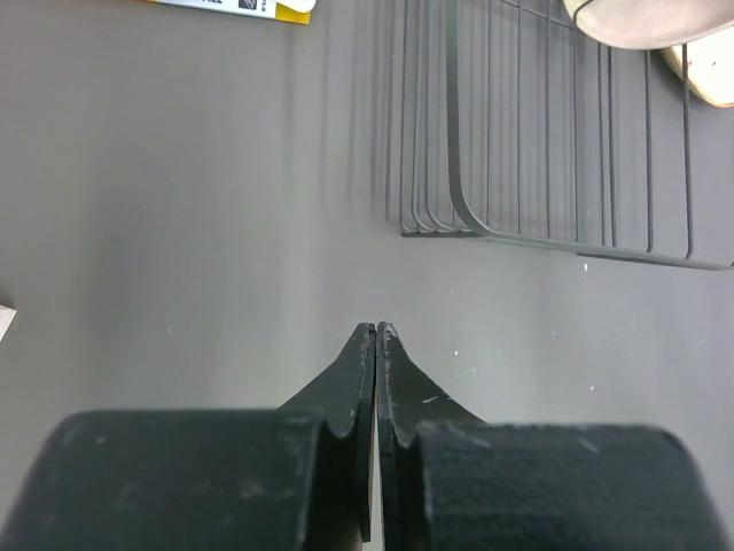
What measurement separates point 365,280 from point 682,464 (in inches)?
10.90

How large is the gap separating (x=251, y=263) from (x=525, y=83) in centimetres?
27.6

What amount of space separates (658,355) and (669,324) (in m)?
0.04

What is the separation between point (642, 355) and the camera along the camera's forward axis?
1.384ft

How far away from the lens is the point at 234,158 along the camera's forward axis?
0.28 m

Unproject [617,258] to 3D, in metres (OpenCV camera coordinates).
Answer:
(0.224, -0.016, 0.408)

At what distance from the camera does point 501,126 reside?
364 mm

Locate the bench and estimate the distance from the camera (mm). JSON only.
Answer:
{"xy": [173, 230], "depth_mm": 259}

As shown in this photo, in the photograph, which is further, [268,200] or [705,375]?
[705,375]

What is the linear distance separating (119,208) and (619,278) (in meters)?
0.41

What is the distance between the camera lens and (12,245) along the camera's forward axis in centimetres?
22.7

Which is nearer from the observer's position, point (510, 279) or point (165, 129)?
point (165, 129)

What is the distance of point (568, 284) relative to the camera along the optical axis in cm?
38.6

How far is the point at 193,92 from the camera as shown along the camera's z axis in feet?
0.88

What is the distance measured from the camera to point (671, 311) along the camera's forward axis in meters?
0.44

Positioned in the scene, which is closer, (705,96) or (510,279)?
(510,279)

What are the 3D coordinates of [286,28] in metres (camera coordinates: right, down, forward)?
(-0.057, -0.164, 0.293)

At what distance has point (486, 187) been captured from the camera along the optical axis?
35.4 centimetres
